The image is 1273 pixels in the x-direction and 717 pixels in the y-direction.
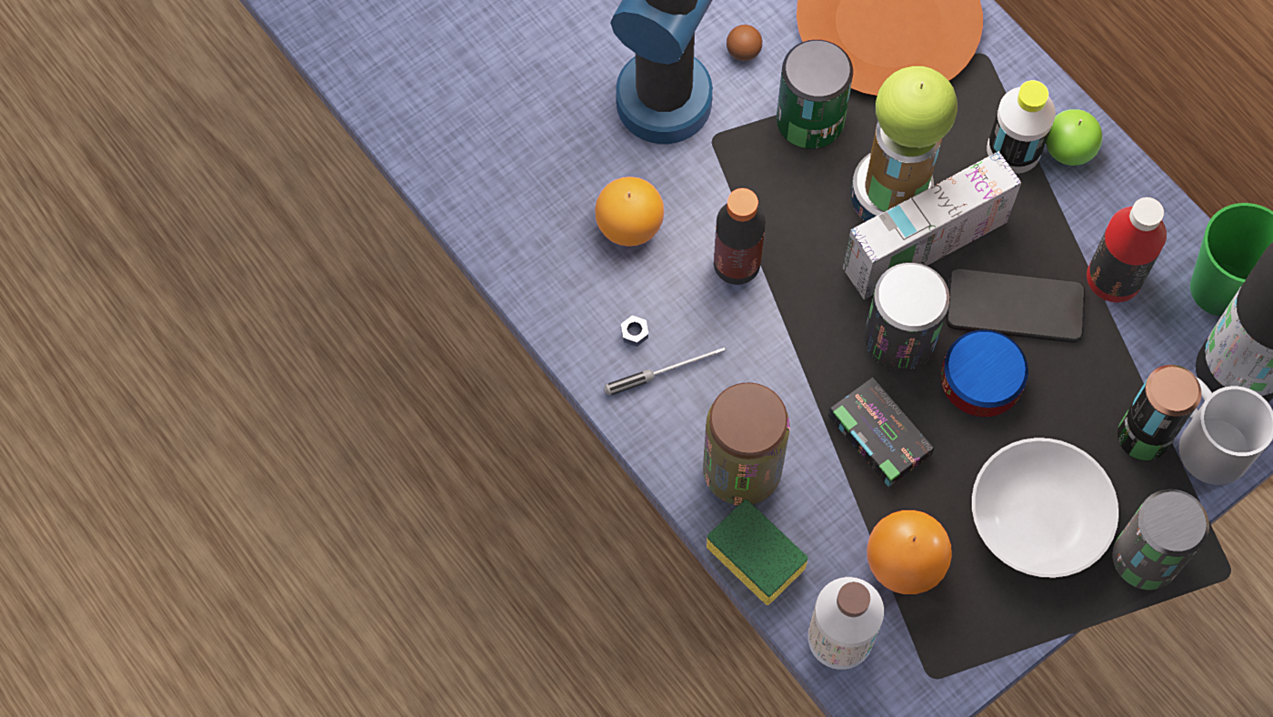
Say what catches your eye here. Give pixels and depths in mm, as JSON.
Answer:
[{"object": "cup", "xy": [1232, 251], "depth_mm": 2071}, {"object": "bottle", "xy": [1022, 126], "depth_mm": 2058}]

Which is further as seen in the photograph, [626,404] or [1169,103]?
[1169,103]

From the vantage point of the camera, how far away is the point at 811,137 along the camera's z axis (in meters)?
2.125

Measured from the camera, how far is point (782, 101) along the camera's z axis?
2.100 m

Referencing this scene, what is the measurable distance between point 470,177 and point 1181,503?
811mm

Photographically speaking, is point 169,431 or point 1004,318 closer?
point 1004,318

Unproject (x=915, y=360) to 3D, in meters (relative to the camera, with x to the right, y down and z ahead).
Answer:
(0.283, 0.002, 2.029)

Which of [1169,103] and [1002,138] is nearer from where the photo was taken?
[1002,138]

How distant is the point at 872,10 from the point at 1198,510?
0.685 m

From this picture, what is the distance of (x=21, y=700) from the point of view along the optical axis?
2.591 metres

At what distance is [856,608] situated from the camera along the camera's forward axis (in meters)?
1.810

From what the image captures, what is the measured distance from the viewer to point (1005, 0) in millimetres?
2753

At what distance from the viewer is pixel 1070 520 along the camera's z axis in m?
1.986

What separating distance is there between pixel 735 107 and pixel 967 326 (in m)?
0.353

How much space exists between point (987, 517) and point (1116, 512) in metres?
0.124

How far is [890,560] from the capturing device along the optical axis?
190.7cm

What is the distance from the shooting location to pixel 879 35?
220.2 centimetres

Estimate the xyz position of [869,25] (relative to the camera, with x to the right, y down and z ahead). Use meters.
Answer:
(0.258, -0.369, 2.207)
